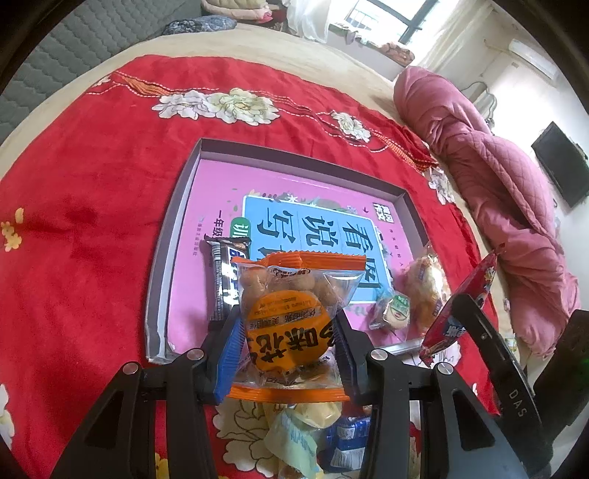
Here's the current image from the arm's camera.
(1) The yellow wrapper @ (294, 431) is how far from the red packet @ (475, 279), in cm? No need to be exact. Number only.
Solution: 17
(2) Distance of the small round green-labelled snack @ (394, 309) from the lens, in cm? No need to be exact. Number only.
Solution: 20
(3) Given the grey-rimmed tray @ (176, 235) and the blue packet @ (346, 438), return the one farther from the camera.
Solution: grey-rimmed tray
